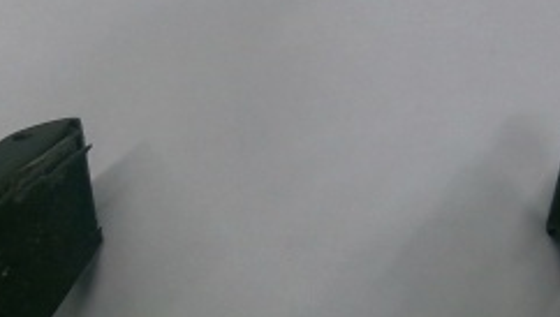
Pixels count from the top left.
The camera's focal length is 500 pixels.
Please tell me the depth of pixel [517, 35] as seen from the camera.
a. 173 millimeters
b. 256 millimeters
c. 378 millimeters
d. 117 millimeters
d
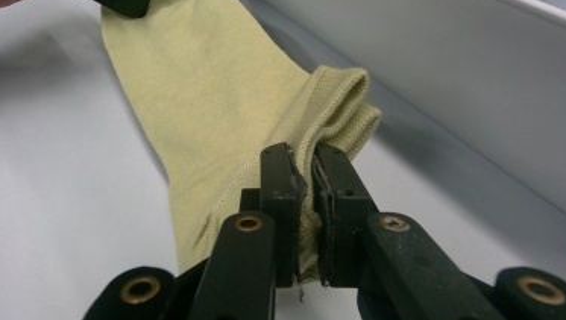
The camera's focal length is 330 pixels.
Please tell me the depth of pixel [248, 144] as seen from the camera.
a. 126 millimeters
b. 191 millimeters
a
